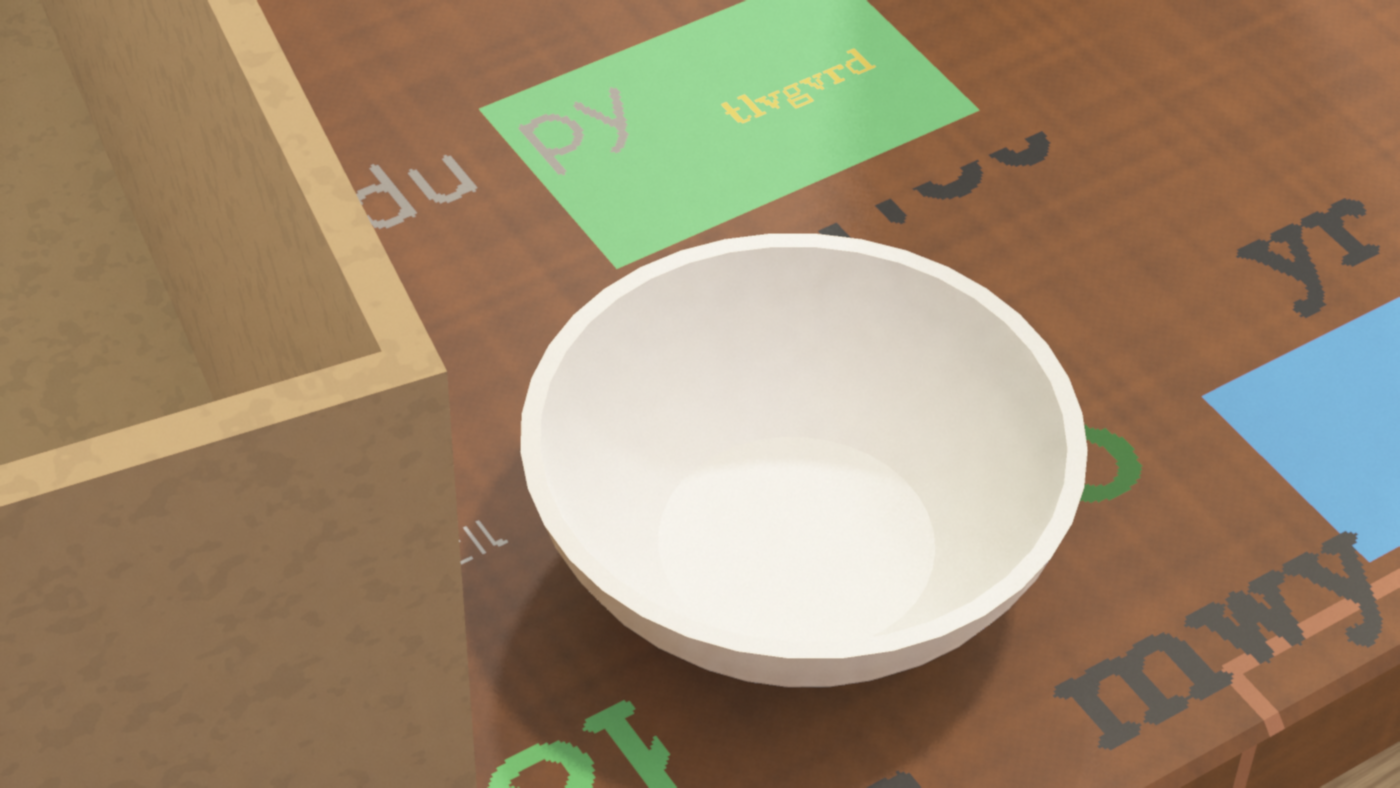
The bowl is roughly 86 mm across.
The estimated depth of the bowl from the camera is 475 mm.
